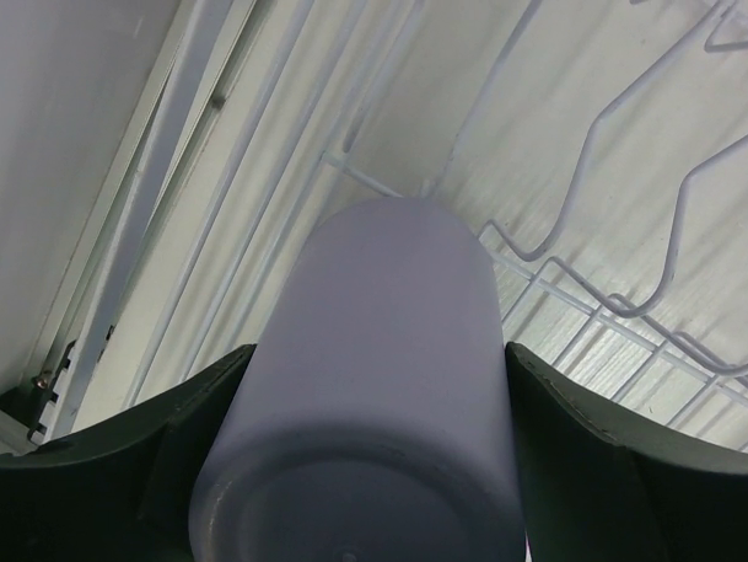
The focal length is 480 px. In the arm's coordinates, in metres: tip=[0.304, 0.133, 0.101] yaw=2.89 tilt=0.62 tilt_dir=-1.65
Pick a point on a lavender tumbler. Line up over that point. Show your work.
Lavender tumbler: at (359, 470)
Going straight down, the gripper lands at: (380, 357)
Gap right in the image ≈ 0.005 m (measured parallel to the ground, though from here the point appears left of the landing spot)
Gap up in the image ≈ 0.008 m (measured parallel to the ground, though from here the point appears below the landing spot)
Image right, in the arm's axes = (cos(yaw), sin(yaw)) = (cos(2.89), sin(2.89)) = (-0.969, 0.249)
Image up, in the arm's axes = (-sin(yaw), cos(yaw)) = (-0.249, -0.969)
Move = gap right · image right + gap up · image up = 0.005 · (-0.969, 0.249) + 0.008 · (-0.249, -0.969) = (-0.007, -0.007) m
Target = tip + move = (0.304, 0.133) + (-0.007, -0.007) = (0.297, 0.126) m
Length of the move = √((-0.007)² + (-0.007)²) = 0.010 m
Lined up to begin with (within 0.02 m)? 0.010 < 0.02, so yes
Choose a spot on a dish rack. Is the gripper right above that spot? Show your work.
Dish rack: at (306, 92)
Going straight down, the gripper lands at: (380, 357)
Gap right in the image ≈ -0.044 m
Gap up in the image ≈ 0.089 m
Image right, in the arm's axes = (cos(yaw), sin(yaw)) = (cos(2.89), sin(2.89)) = (-0.969, 0.249)
Image up, in the arm's axes = (-sin(yaw), cos(yaw)) = (-0.249, -0.969)
Move = gap right · image right + gap up · image up = -0.044 · (-0.969, 0.249) + 0.089 · (-0.249, -0.969) = (0.020, -0.097) m
Target = tip + move = (0.304, 0.133) + (0.020, -0.097) = (0.324, 0.036) m
Length of the move = √(0.020² + (-0.097)²) = 0.099 m
Lined up (within 0.02 m)? 0.099 ≥ 0.02, so no
